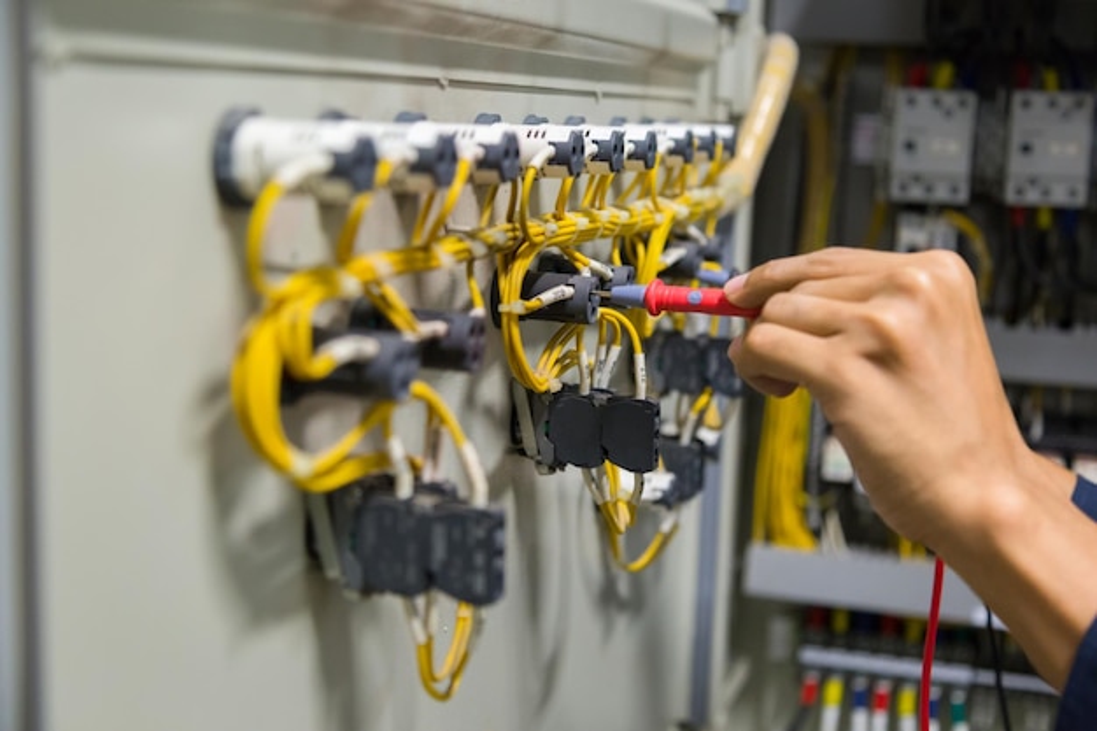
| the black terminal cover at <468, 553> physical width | 0.9 inches |
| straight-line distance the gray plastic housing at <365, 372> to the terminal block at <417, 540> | 2.3 inches |
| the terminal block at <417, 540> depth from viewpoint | 24.4 inches |
